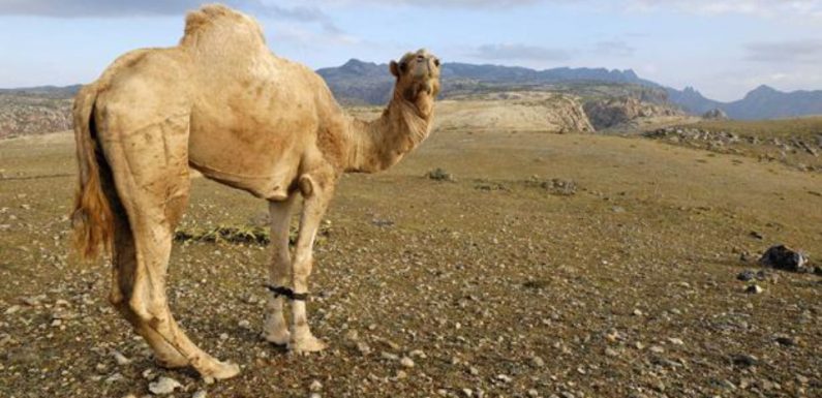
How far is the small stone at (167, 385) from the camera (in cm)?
652.3
